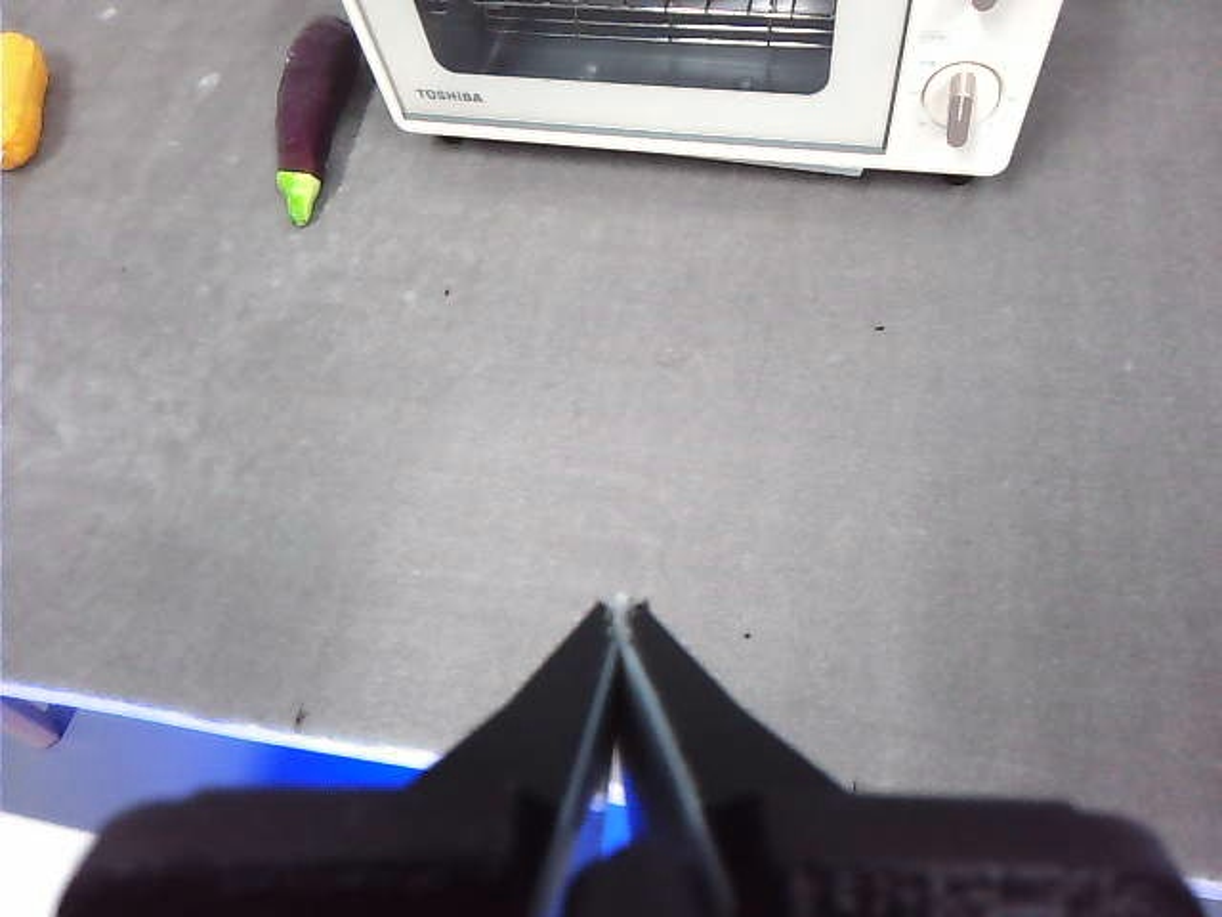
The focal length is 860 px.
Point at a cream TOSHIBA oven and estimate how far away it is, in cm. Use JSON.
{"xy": [846, 86], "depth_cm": 44.4}
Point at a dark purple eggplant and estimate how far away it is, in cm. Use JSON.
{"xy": [325, 52], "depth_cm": 57.3}
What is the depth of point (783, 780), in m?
0.081
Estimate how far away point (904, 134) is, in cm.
45.7
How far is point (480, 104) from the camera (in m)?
0.510
